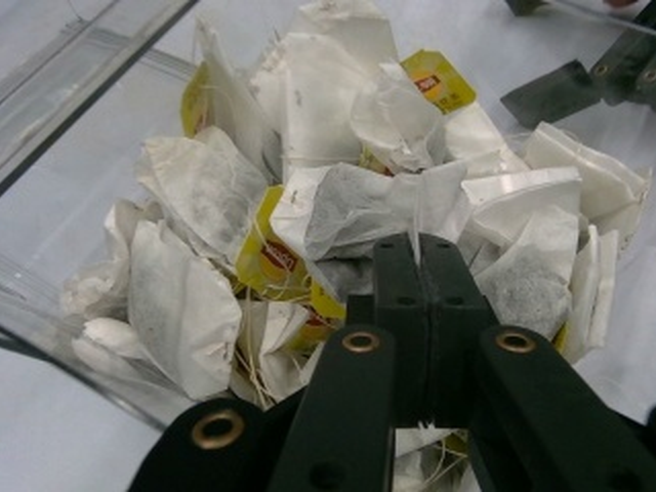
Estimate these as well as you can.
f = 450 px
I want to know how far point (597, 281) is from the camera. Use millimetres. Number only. 126
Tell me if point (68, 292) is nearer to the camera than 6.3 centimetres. no
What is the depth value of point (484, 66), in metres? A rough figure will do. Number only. 0.25
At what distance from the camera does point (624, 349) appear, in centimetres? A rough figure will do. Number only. 17
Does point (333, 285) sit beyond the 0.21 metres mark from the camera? no
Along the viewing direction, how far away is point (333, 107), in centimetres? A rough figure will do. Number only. 15
